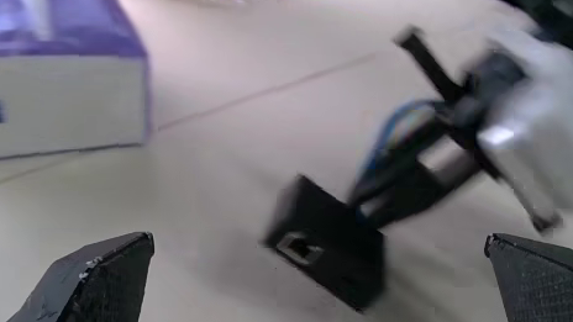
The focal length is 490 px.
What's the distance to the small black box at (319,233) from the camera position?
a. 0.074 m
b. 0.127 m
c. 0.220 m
c. 0.220 m
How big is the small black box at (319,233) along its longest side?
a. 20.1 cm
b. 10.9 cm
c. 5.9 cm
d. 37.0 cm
c. 5.9 cm
